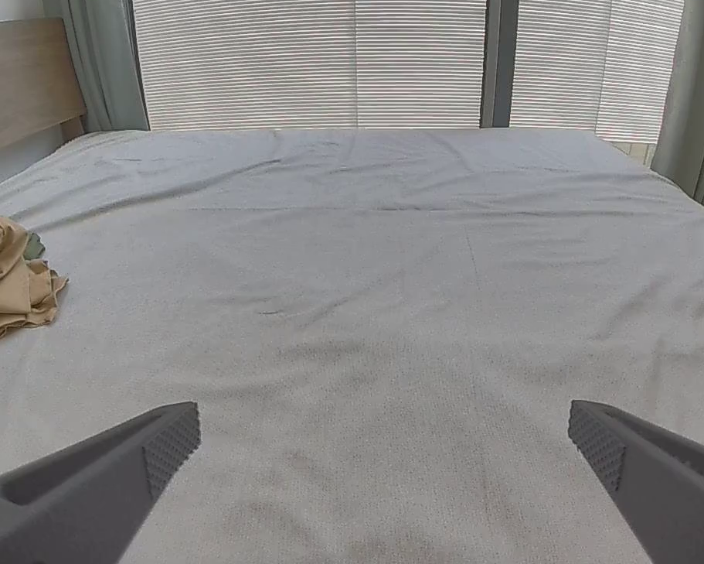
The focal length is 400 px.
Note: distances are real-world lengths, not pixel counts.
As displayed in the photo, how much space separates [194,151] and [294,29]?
0.606 meters

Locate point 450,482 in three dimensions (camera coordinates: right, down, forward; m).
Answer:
(0.079, 0.171, 0.321)

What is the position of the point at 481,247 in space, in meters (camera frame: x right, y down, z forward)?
(0.212, -0.053, 0.632)

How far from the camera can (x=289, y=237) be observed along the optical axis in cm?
68.4

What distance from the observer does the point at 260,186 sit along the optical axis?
2.895 feet

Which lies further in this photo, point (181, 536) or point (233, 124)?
point (233, 124)

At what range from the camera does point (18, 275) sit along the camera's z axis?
0.526 m

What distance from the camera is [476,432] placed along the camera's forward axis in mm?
357

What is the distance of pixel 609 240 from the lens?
0.622 metres

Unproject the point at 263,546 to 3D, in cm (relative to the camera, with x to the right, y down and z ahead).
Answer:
(-7.1, 20.9, 29.0)

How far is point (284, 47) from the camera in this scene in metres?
1.313

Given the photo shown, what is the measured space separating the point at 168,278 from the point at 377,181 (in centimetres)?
49.7

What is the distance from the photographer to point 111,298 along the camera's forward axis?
55.4 centimetres

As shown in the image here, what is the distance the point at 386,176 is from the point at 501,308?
50.4cm

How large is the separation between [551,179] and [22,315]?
1.073 meters

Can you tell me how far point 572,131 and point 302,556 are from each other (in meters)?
1.479

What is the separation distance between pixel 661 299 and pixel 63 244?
1025mm

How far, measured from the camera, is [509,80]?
3.953 ft

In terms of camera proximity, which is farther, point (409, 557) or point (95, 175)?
point (95, 175)

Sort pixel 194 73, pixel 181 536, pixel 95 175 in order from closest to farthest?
pixel 181 536 → pixel 95 175 → pixel 194 73

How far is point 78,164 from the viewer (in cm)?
106.7

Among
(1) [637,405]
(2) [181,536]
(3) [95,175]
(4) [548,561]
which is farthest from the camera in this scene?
(3) [95,175]

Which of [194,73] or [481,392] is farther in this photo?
[194,73]
